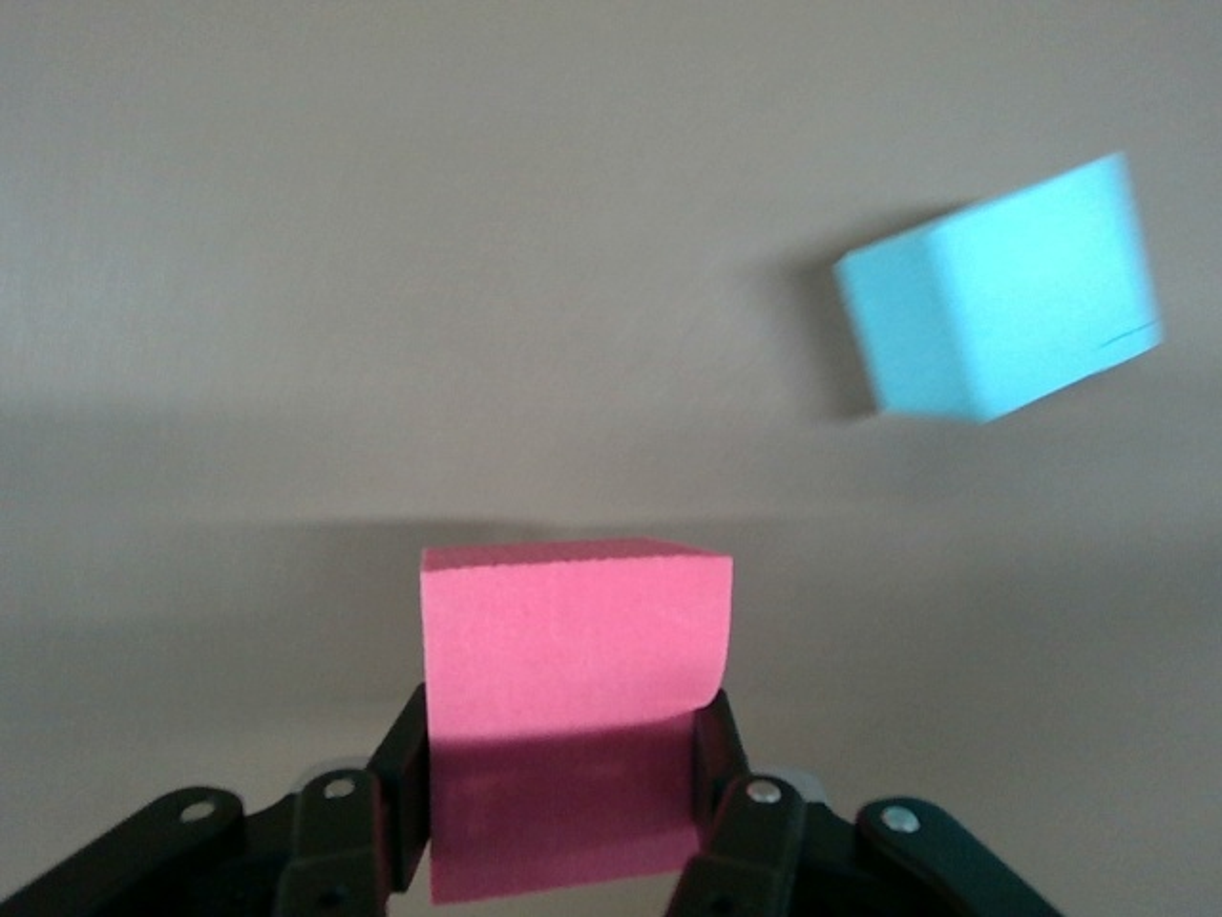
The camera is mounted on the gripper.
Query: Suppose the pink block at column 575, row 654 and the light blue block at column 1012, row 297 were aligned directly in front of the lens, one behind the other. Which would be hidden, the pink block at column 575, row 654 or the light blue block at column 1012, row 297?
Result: the light blue block
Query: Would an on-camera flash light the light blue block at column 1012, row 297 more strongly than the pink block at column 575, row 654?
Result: no
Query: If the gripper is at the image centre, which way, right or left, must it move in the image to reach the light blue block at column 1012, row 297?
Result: right
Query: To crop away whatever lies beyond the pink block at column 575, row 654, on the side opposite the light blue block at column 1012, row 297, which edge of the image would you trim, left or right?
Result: left
